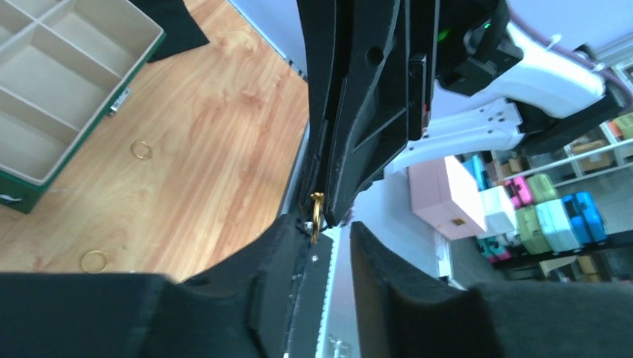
[request] Horizontally speaking, is the box at (78, 44) right of the tool tip? Answer in JSON.
[reply] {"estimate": false}
[request] How far must the end effector move forward until its tips are level with the box at (78, 44) (centimeters)? Answer in JSON.
[reply] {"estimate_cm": 25.1}
